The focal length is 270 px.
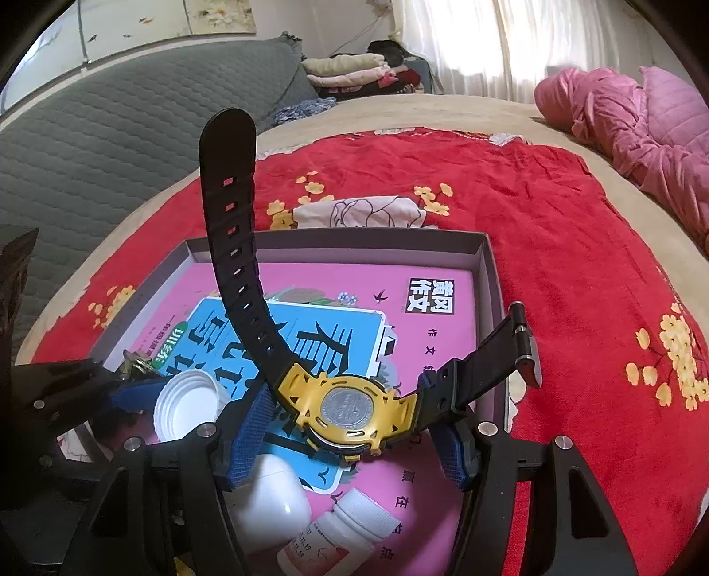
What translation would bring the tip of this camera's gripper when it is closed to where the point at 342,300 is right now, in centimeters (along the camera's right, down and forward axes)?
(-0.6, -3.9, 6.0)

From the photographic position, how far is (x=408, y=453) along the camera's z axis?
11.0cm

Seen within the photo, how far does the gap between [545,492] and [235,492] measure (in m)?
0.115

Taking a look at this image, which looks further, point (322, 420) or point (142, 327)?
point (142, 327)

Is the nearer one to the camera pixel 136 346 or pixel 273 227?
pixel 136 346

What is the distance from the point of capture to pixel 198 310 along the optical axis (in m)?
0.215

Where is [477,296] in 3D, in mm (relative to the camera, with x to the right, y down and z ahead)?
(83, -5, 163)

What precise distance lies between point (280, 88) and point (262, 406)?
1.564m

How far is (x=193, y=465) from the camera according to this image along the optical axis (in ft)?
0.184

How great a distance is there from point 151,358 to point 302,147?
476 millimetres

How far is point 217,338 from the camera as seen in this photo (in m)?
0.185

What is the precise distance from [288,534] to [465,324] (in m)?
0.144

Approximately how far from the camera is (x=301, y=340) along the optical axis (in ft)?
0.557

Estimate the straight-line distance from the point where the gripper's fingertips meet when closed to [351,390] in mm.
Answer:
10

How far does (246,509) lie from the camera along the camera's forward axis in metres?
0.084

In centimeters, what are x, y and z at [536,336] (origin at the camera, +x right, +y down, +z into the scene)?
(11.4, 2.0, 13.8)

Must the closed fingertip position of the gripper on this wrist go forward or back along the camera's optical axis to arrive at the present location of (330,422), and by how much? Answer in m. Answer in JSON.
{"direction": "back", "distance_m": 0.021}

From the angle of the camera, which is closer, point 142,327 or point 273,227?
point 142,327

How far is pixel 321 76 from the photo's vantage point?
4.218ft

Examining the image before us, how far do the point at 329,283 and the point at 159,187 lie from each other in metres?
0.818

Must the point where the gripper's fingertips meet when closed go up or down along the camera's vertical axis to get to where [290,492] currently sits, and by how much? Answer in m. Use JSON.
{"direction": "down", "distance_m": 0.041}

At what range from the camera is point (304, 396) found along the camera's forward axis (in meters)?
0.114

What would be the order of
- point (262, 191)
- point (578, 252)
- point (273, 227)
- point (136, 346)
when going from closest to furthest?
point (578, 252), point (136, 346), point (273, 227), point (262, 191)

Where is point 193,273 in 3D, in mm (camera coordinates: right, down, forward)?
(-169, -33, 261)

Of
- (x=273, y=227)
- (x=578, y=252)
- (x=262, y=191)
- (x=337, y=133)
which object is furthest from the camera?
(x=337, y=133)

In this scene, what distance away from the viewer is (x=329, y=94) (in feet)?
4.525

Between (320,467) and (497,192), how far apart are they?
32.1 cm
